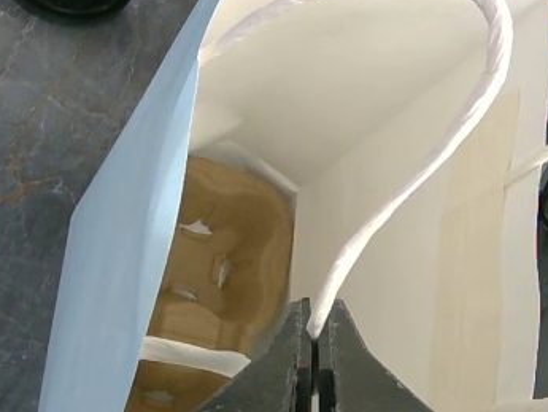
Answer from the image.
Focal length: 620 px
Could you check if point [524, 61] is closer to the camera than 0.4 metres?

Yes.

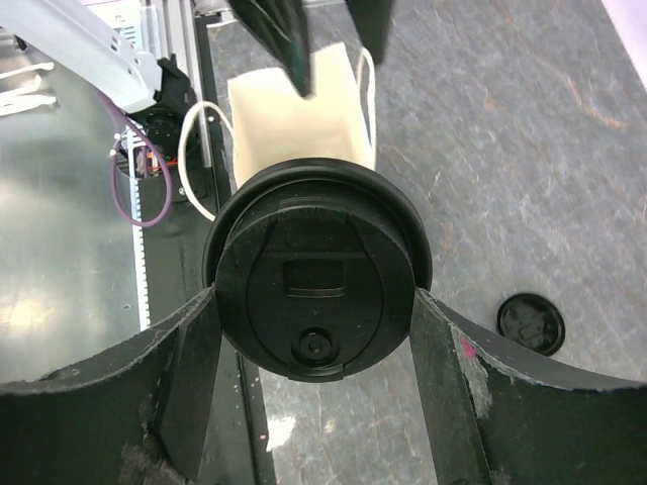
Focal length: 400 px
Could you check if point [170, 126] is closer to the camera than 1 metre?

Yes.

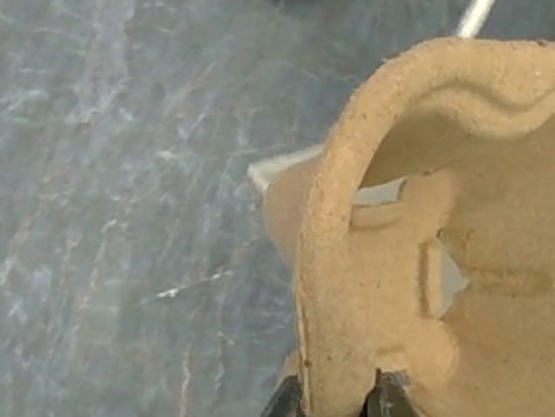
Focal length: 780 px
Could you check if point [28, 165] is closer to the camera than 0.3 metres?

No.

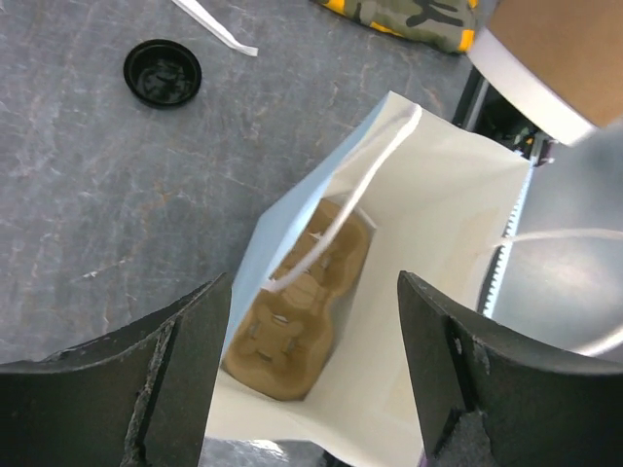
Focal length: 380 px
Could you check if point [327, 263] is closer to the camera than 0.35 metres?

No.

